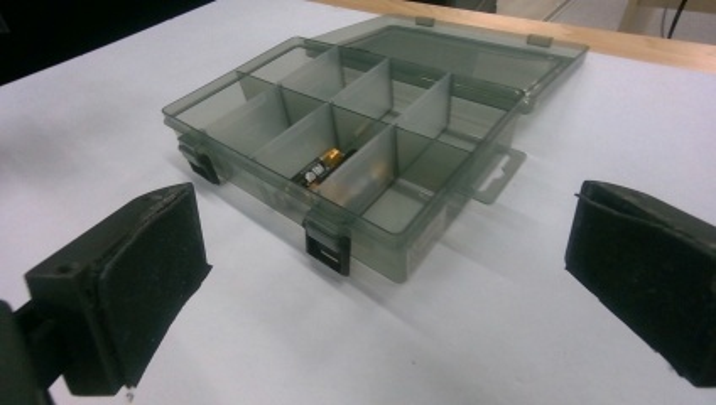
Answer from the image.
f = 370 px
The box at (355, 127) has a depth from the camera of 225 millimetres.
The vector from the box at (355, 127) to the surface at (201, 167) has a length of 104 millimetres.
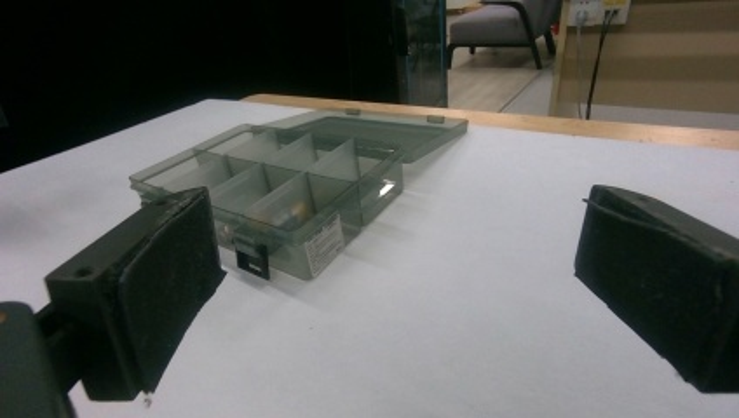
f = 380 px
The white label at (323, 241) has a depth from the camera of 239 millimetres.
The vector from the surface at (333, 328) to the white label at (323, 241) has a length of 56 millimetres.
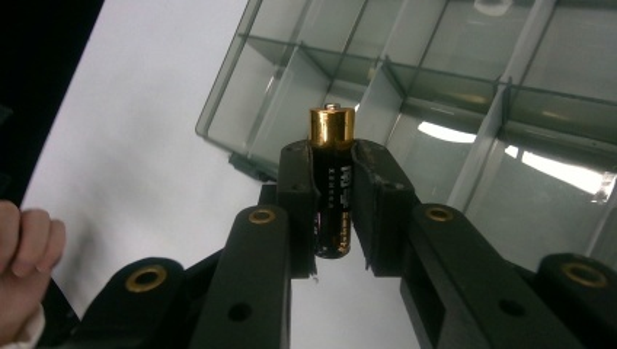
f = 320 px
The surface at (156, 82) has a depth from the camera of 295 millimetres.
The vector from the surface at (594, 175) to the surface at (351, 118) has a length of 105 millimetres.
